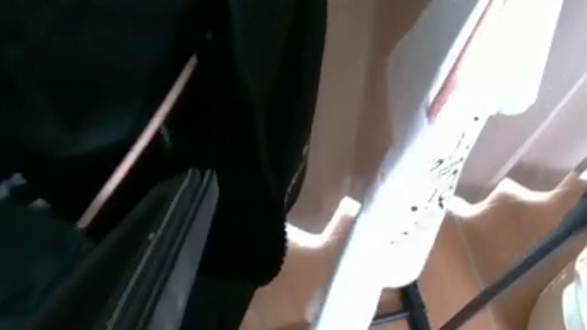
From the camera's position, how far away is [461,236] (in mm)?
1278

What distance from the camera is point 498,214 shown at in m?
1.304

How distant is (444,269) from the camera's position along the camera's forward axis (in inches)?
48.81

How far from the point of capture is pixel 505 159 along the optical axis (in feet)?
3.498

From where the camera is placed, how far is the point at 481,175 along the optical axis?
3.691 ft
